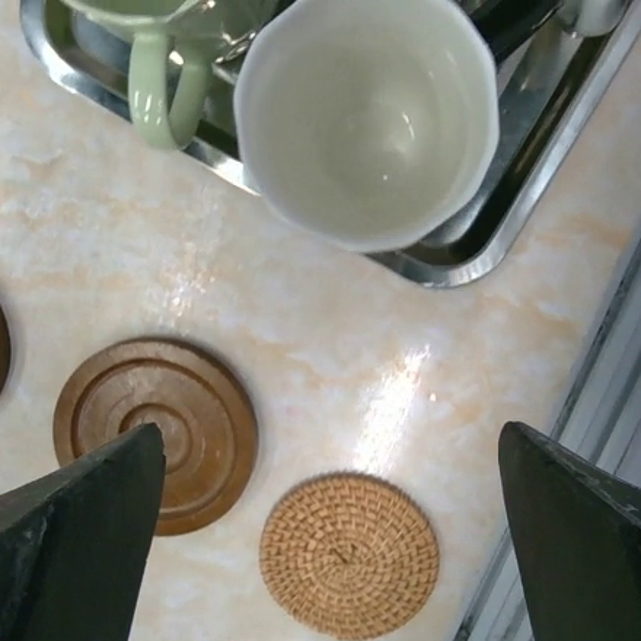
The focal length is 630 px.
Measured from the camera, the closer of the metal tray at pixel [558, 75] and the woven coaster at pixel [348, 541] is the metal tray.
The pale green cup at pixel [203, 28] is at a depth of 24.0 centimeters.
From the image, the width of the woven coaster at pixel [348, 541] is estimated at 9.9 centimeters.
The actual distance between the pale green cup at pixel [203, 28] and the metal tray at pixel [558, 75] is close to 16.6 centimeters.
